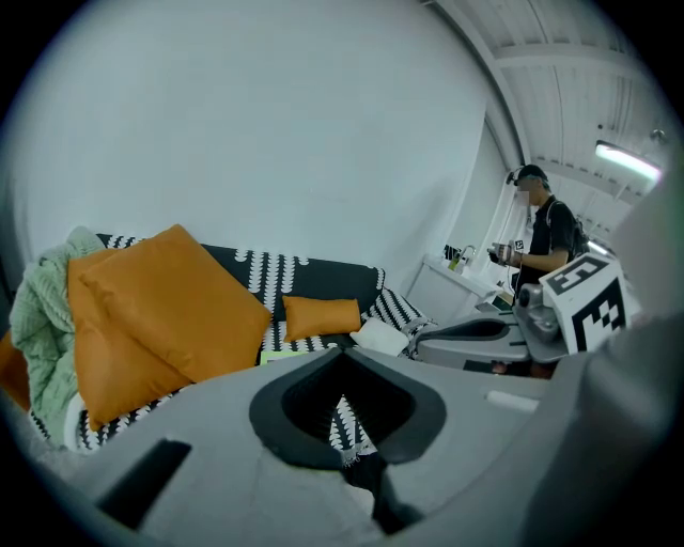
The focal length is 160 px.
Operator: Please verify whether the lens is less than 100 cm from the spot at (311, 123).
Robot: Yes
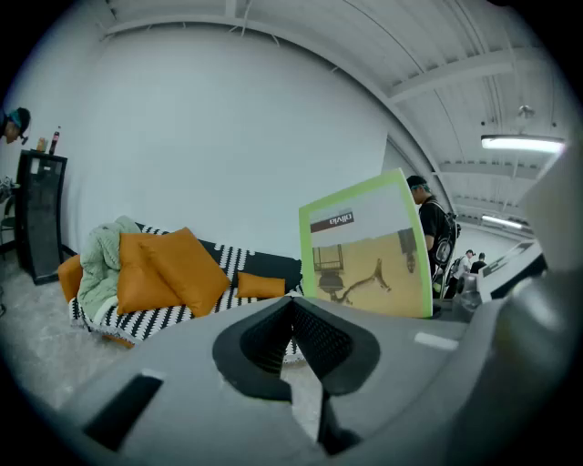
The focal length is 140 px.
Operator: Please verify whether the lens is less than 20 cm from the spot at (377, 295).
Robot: Yes
